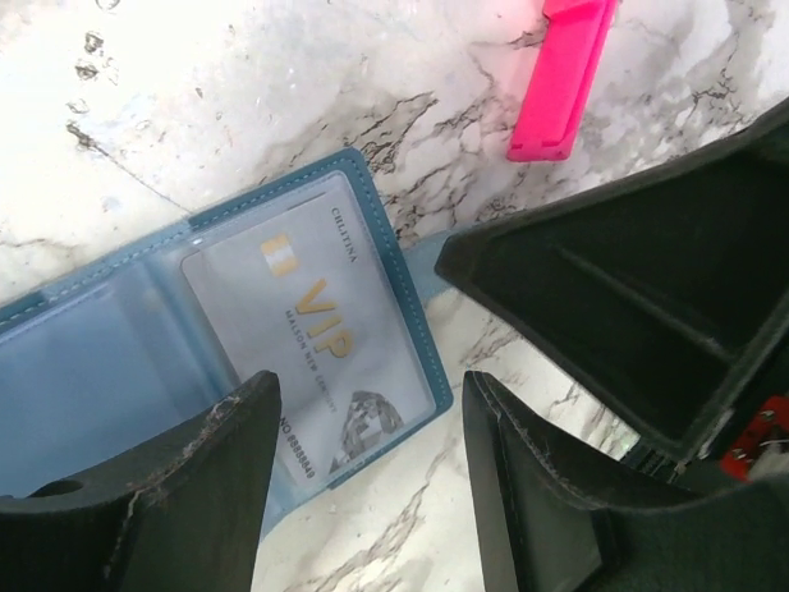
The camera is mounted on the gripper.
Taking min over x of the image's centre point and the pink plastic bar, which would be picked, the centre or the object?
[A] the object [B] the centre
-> [B]
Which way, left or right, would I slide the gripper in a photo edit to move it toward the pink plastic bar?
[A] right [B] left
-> [A]
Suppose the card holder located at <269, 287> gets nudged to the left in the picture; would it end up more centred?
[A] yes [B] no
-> [B]
